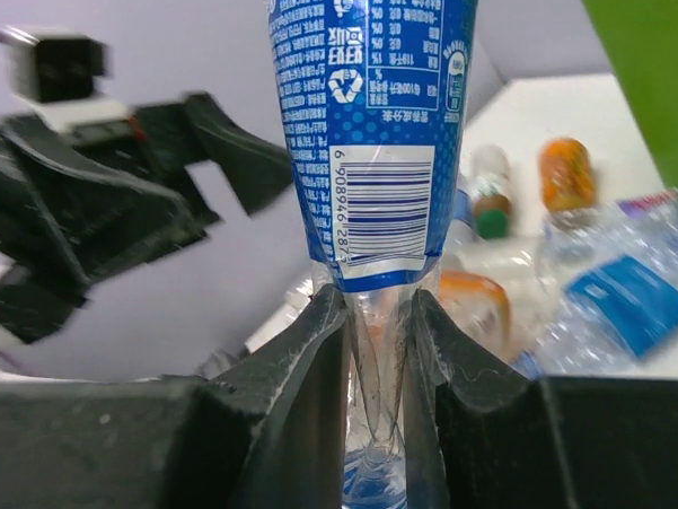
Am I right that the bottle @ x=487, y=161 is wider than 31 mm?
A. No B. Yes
B
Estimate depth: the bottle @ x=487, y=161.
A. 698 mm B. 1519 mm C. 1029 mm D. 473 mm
A
